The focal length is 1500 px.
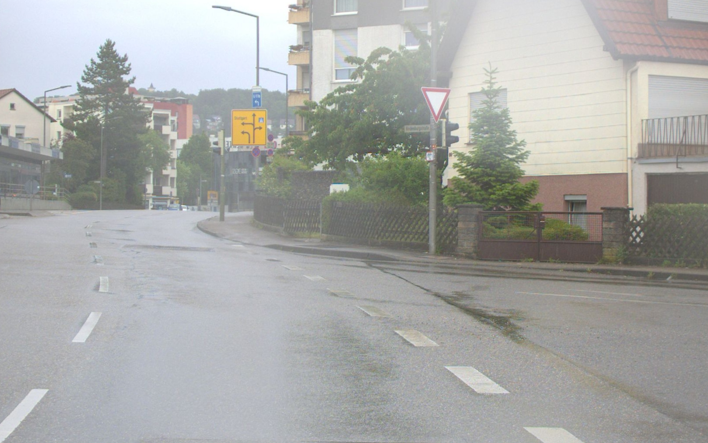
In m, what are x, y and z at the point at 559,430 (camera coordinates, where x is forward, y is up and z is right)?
(9.65, -1.33, 1.32)

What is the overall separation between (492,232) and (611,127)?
173 inches

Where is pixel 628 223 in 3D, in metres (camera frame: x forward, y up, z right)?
(28.79, -0.03, 5.27)

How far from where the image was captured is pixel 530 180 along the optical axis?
32349 mm

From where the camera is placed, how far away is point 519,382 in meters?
11.9

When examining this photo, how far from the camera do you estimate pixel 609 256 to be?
95.2 feet

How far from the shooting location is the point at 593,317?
17.7 meters

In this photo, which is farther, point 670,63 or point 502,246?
point 670,63

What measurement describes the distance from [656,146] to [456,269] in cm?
768

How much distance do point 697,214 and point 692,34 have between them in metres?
6.23

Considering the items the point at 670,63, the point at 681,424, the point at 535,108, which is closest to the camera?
the point at 681,424

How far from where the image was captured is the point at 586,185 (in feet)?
112

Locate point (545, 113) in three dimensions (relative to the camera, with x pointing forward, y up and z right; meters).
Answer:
(35.65, 2.54, 4.55)

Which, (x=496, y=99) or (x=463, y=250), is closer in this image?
(x=463, y=250)

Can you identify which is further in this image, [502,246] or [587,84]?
[587,84]

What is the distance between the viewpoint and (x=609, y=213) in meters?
29.2

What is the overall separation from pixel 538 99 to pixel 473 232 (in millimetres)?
5994

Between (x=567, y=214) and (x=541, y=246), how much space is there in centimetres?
488

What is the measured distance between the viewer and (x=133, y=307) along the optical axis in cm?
1761

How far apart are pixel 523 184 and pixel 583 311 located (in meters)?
14.1

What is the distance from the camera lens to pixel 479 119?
38256 mm

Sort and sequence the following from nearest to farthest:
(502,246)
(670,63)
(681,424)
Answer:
(681,424)
(502,246)
(670,63)

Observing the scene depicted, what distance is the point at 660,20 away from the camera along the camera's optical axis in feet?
110
